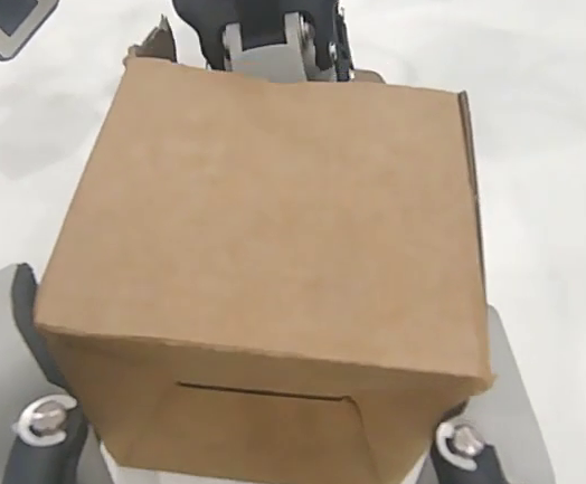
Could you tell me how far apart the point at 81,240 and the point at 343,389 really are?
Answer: 58 millimetres
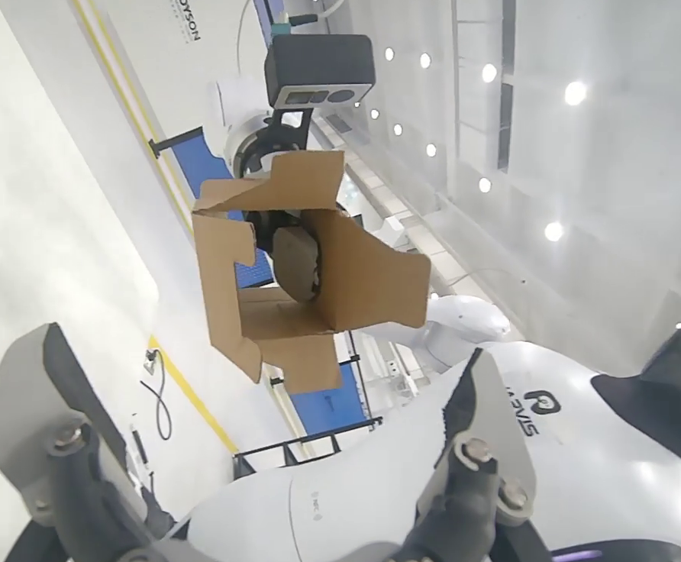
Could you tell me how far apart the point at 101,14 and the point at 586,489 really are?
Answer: 3369 millimetres
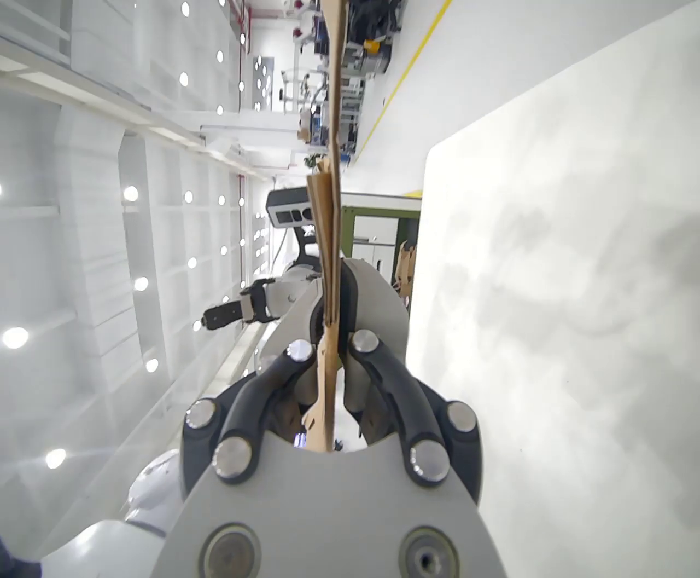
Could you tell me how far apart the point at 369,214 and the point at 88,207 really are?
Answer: 4519 millimetres
